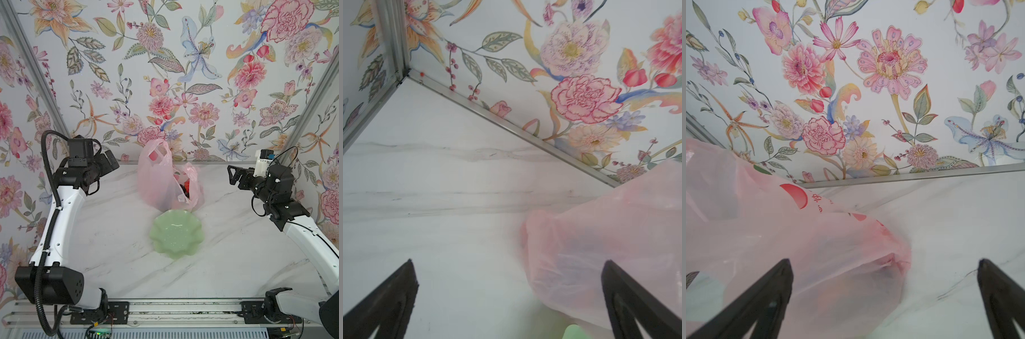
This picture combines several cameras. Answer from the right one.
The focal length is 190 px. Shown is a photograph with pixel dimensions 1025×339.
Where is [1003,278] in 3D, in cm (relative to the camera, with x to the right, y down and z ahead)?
(6.0, 4.1, 7.0)

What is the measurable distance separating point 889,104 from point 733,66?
418 mm

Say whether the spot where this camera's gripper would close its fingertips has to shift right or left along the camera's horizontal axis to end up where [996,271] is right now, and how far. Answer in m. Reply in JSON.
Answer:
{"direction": "right", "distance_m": 0.046}

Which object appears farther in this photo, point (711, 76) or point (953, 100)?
point (711, 76)

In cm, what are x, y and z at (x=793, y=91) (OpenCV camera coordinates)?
(-16.1, -19.8, 53.4)

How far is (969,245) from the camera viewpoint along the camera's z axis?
355 millimetres

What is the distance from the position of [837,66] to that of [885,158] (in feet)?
0.905

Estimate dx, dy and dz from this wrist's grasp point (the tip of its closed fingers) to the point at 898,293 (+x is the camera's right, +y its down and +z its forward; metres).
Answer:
(0.067, 0.163, 0.249)

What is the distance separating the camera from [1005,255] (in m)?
0.315

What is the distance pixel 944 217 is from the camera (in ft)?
1.371

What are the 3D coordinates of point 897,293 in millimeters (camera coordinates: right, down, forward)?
(77, 206, 340)

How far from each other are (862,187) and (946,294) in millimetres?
358

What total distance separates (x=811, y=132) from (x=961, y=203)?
18.50 inches

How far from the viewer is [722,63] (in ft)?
1.781

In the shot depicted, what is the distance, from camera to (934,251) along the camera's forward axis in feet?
1.255

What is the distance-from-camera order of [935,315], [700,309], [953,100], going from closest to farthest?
[935,315]
[953,100]
[700,309]

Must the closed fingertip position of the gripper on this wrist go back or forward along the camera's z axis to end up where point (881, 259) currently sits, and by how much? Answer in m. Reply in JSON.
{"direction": "forward", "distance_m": 0.262}

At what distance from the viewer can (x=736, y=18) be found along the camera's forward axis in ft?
1.461

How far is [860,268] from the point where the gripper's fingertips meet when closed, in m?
0.247

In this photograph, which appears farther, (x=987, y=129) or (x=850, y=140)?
(x=850, y=140)

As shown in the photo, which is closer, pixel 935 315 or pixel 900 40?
pixel 935 315

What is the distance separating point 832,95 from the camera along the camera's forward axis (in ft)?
1.650

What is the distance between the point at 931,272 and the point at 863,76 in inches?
16.59

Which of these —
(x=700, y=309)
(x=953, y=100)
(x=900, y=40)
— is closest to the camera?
(x=900, y=40)

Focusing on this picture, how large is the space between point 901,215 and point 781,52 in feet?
1.532

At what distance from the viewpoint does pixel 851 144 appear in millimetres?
600

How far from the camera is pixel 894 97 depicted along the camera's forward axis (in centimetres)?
44.7
